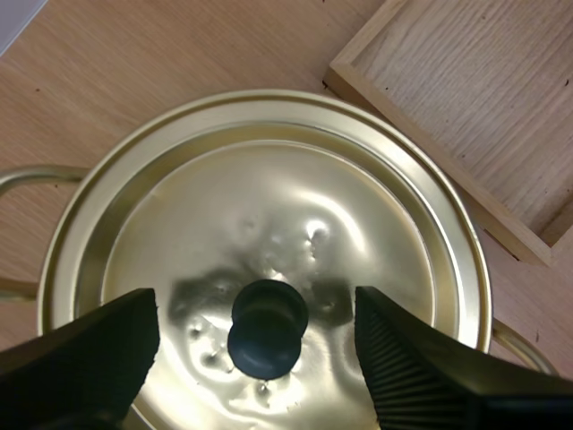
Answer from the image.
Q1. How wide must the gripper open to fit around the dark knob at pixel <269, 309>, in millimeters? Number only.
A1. 22

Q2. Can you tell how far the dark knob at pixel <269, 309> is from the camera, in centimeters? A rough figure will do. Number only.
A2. 11

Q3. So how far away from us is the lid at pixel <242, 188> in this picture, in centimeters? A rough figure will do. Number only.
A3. 13

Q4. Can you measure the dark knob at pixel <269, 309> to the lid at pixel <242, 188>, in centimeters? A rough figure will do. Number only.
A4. 5

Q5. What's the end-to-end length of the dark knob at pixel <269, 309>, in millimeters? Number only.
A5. 33

